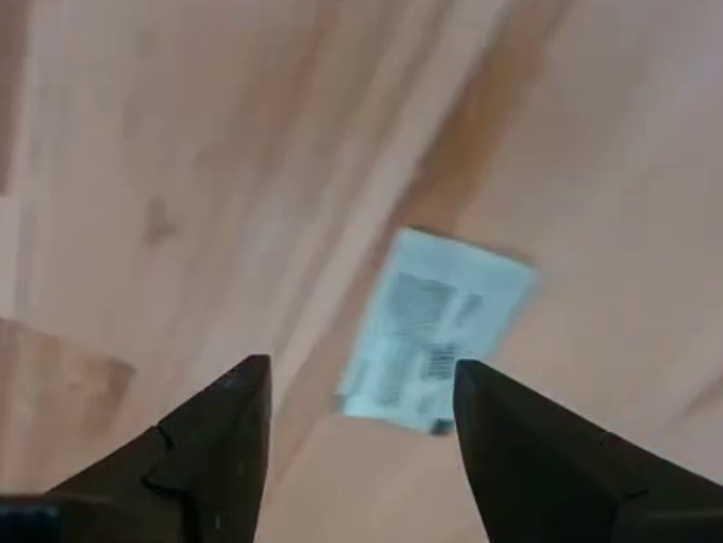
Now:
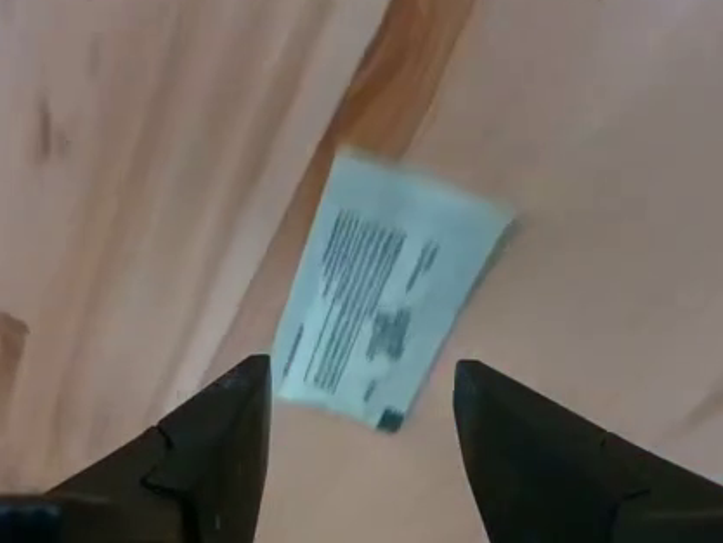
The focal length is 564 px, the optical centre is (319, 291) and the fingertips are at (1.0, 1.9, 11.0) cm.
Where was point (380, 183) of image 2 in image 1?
[433, 251]
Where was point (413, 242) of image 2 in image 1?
[461, 293]
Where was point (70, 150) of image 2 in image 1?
[177, 235]
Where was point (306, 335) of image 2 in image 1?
[371, 365]
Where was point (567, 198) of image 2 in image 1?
[587, 255]
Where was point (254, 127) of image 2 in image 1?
[330, 212]
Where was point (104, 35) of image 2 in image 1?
[210, 146]
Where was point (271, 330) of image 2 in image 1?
[341, 364]
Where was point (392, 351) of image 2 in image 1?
[442, 374]
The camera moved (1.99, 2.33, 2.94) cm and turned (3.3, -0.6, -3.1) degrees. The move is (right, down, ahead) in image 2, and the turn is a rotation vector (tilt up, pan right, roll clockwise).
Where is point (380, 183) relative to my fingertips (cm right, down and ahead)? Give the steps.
Same point in image 1: (433, 251)
Lens distortion: small
Corrected for the turn = (433, 251) rotated by (-3.3, 0.6, 3.1) degrees = (440, 290)
Parallax in y = 290 − 183 = 107 px
Pixels from centre = 290 − 291 = -1 px
Depth = (focal length × move down − pixels from centre × move ahead) / parallax = (564 × 2.33 − (-1) × 2.94) / 107 = (1314.12 − (-2.94)) / 107 = 1317.06 / 107 = 12.3 cm
Right of the camera = (x − centre x) × depth / focal length = (380 − 319) × 12.3 / 564 = 1.3 cm
Down from the camera = (y − centre y) × depth / focal length = (183 − 291) × 12.3 / 564 = -2.4 cm
From the fingertips = (right, down, depth) − fingertips = (1.3, -2.4, 12.3) − (1.0, 1.9, 11.0) = (0.3, -4.3, 1.3) cm
Between the fingers? no
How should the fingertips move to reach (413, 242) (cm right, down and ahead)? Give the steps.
Same point in image 1: (461, 293)
Lens distortion: small
Corrected for the turn = (461, 293) rotated by (-3.3, 0.6, 3.1) degrees = (466, 333)
Parallax in y = 333 − 242 = 91 px
Pixels from centre = 333 − 291 = 42 px
Depth = (focal length × move down − pixels from centre × move ahead) / parallax = (564 × 2.33 − 42 × 2.94) / 91 = (1314.12 − 123.48) / 91 = 1190.64 / 91 = 13.1 cm
Right of the camera = (x − centre x) × depth / focal length = (413 − 319) × 13.1 / 564 = 2.2 cm
Down from the camera = (y − centre y) × depth / focal length = (242 − 291) × 13.1 / 564 = -1.1 cm
From the fingertips = (right, down, depth) − fingertips = (2.2, -1.1, 13.1) − (1.0, 1.9, 11.0) = (1.2, -3.0, 2.1) cm
Between the fingers? no
